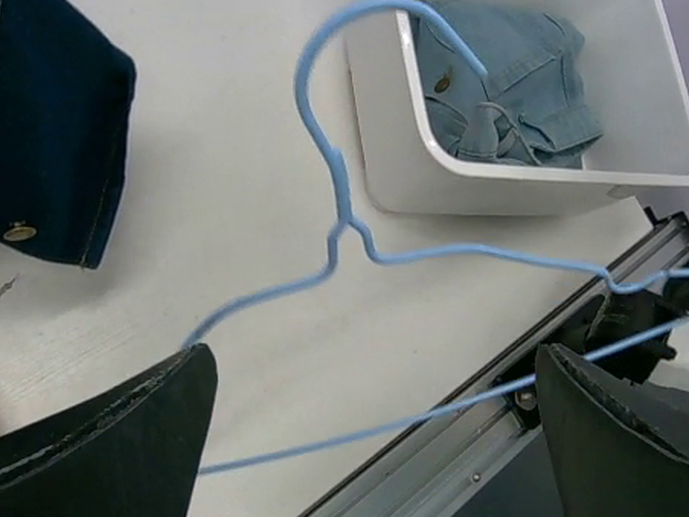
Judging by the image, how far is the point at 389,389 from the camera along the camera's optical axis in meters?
0.587

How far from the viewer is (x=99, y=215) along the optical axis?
42.9cm

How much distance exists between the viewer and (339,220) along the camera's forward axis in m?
0.605

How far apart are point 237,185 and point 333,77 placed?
17.6cm

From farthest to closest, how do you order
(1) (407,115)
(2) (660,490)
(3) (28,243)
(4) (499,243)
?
(4) (499,243) > (1) (407,115) > (3) (28,243) > (2) (660,490)

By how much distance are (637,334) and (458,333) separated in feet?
0.596

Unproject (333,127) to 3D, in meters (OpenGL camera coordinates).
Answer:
(-0.011, 0.139, -0.652)

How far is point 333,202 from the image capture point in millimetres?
625

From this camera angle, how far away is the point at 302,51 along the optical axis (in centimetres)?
66.6

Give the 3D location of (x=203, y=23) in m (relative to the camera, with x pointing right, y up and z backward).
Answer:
(-0.141, 0.237, -0.631)

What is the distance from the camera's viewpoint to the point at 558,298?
2.294ft

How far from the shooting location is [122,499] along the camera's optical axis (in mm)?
102

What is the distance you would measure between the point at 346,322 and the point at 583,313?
0.998 ft

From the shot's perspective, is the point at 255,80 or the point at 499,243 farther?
the point at 499,243

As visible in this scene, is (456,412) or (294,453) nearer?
(294,453)

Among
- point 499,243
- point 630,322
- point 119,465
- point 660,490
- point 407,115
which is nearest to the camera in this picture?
point 660,490

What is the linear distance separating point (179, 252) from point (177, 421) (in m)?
0.443

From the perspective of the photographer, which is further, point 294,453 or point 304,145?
point 304,145

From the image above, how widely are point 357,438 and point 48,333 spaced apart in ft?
0.915

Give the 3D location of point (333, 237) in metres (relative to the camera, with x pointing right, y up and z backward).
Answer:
(-0.010, 0.020, -0.598)

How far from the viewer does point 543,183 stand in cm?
53.4

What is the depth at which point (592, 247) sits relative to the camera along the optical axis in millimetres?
744

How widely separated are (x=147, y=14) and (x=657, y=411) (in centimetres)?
63.0
